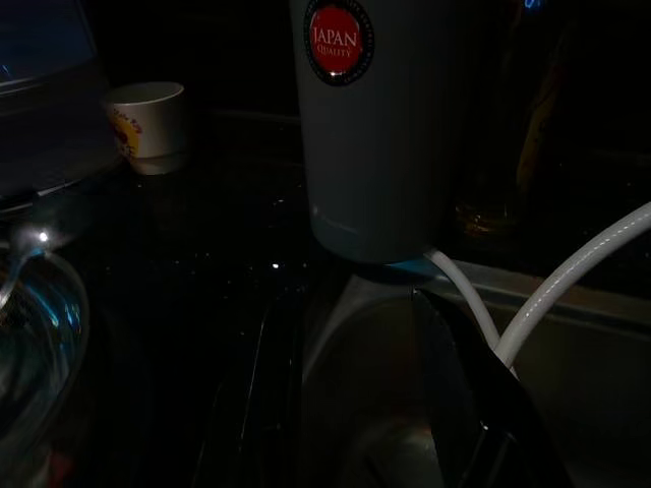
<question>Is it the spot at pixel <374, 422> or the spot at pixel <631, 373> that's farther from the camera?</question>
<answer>spot at pixel <374, 422></answer>
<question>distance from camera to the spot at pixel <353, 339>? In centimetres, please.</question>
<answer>31.7</answer>
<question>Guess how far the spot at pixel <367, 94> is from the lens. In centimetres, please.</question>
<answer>23.7</answer>
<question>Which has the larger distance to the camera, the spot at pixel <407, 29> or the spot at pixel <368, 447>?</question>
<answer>spot at pixel <368, 447></answer>
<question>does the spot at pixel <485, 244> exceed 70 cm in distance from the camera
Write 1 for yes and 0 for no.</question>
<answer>0</answer>
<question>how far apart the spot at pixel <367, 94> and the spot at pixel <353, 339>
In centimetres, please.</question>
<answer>18.3</answer>
